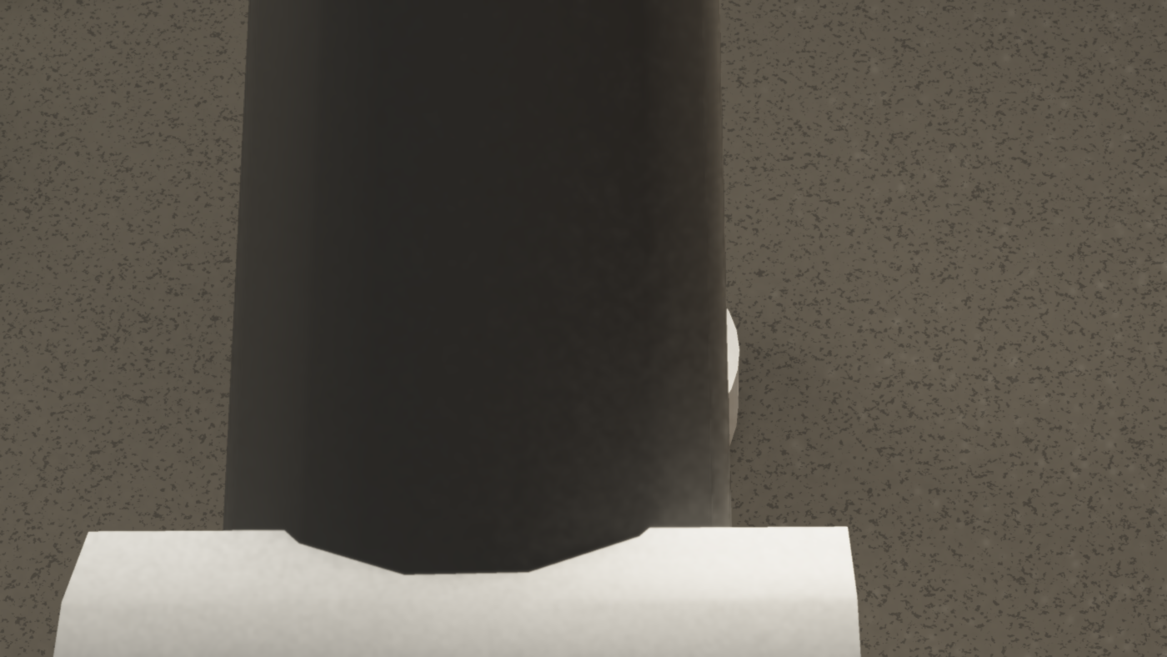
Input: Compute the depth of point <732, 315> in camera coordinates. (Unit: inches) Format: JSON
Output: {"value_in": 40.8}
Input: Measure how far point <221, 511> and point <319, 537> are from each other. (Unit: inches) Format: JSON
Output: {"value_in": 26.6}
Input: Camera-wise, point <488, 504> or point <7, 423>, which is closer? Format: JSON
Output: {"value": "point <488, 504>"}
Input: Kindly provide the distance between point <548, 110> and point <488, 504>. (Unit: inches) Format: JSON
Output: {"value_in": 1.8}
